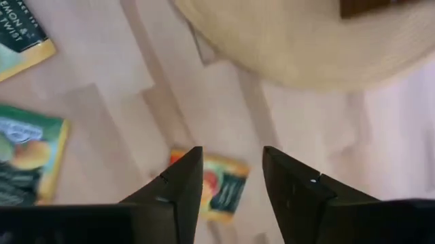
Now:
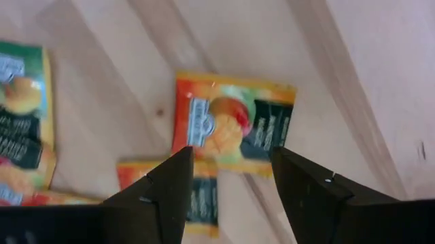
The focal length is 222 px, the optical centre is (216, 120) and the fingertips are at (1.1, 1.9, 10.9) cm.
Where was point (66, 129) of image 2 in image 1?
[66, 183]
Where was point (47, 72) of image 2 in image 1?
[62, 139]
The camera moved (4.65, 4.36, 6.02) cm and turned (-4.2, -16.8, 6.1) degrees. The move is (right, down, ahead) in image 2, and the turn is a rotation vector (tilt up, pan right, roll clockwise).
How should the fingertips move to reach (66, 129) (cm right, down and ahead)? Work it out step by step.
Same point in image 1: (66, 183)
Lens distortion: small
Corrected for the turn = (66, 183) rotated by (4.2, 16.8, -6.1) degrees = (154, 169)
Parallax in x = 154 − 66 = 88 px
Pixels from centre = 154 − 216 = -62 px
Depth = (focal length × move right − pixels from centre × move ahead) ÷ parallax = (222 × 4.65 − (-62) × 6.02) ÷ 88 = (1032.3 − (-373.24)) ÷ 88 = 1405.54 ÷ 88 = 16.0 cm
Right of the camera ≈ -11.0 cm
Down from the camera ≈ 0.6 cm
From the fingertips = (right, down, depth) − fingertips = (-11.0, 0.6, 16.0) − (1.1, 1.9, 10.9) = (-12.1, -1.3, 5.1) cm
Between the fingers? no
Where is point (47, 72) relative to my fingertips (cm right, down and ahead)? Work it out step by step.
Same point in image 1: (62, 139)
Lens distortion: small
Corrected for the turn = (62, 139) rotated by (4.2, 16.8, -6.1) degrees = (146, 132)
Parallax in x = 146 − 47 = 99 px
Pixels from centre = 146 − 216 = -70 px
Depth = (focal length × move right − pixels from centre × move ahead) ÷ parallax = (222 × 4.65 − (-70) × 6.02) ÷ 99 = (1032.3 − (-421.4)) ÷ 99 = 1453.7 ÷ 99 = 14.7 cm
Right of the camera ≈ -11.4 cm
Down from the camera ≈ -3.2 cm
From the fingertips = (right, down, depth) − fingertips = (-11.4, -3.2, 14.7) − (1.1, 1.9, 10.9) = (-12.5, -5.1, 3.8) cm
Between the fingers? no
